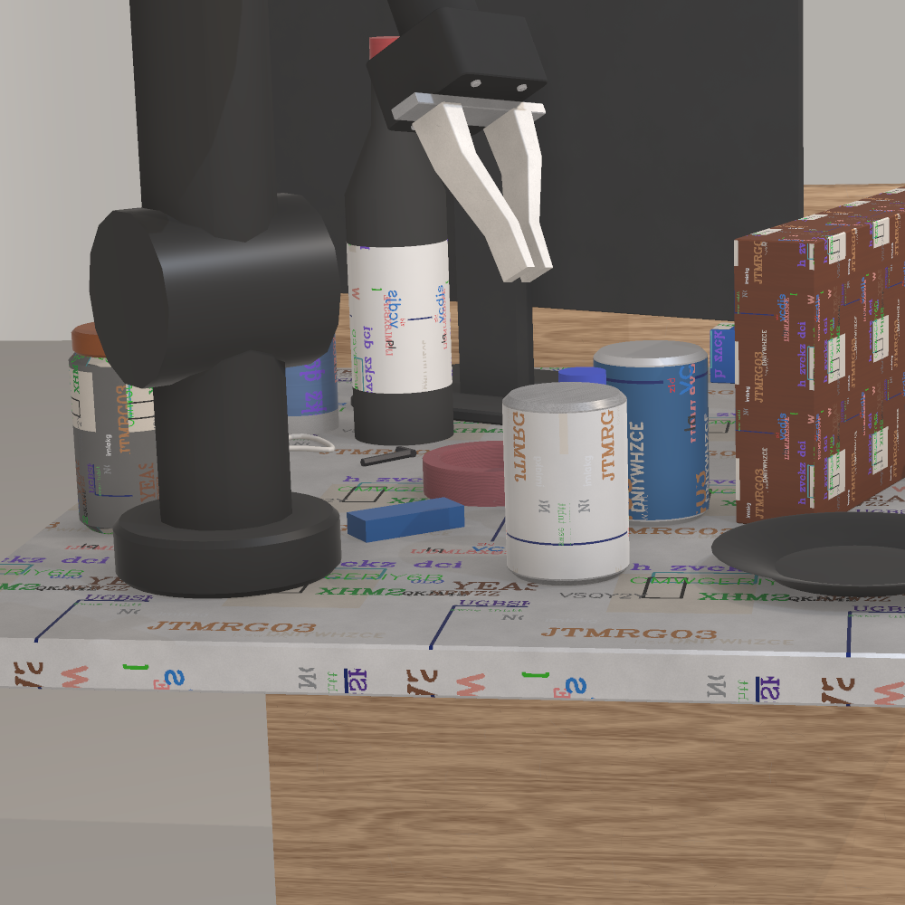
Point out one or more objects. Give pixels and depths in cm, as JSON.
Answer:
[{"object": "hex key", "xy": [389, 457], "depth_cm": 180.2}, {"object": "can", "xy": [663, 427], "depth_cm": 157.7}]

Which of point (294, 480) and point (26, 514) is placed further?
point (26, 514)

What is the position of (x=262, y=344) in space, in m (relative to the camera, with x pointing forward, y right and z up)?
(1.462, -0.112, 0.064)

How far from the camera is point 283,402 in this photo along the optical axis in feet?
4.90

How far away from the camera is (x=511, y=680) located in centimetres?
135.0

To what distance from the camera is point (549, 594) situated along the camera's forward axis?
144.7cm

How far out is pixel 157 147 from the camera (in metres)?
1.44

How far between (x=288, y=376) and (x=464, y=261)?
0.592ft

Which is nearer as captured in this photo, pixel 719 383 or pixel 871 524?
pixel 871 524

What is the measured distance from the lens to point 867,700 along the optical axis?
4.328 ft

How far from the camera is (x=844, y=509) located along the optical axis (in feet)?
5.28

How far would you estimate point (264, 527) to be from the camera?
4.864 ft

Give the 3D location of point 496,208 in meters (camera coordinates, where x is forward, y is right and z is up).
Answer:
(1.198, 0.021, 0.118)

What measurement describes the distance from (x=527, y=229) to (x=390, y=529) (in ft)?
1.35

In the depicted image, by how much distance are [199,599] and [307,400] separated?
459 millimetres

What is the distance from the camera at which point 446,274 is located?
1855 millimetres

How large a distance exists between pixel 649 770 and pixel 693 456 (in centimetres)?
71.7

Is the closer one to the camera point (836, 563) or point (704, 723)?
point (836, 563)
